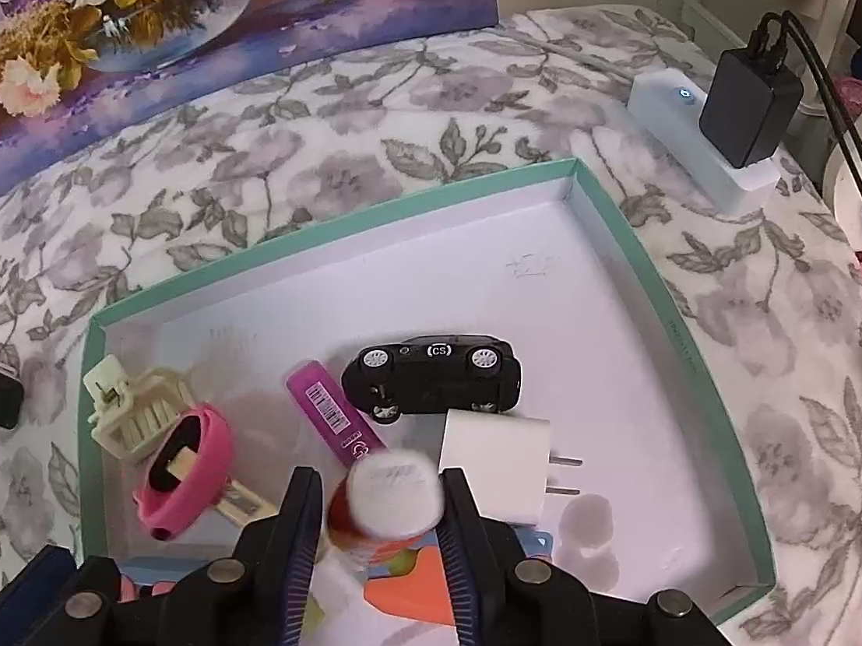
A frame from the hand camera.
Q1. Guess how far the white cap at (395,493) is from the lens. Roughly is fine.
A1. 4 inches

Q2. Check whether the white cap at (395,493) measures more than 2 inches from side to side. Write 1 for yes and 0 for no.
A2. 0

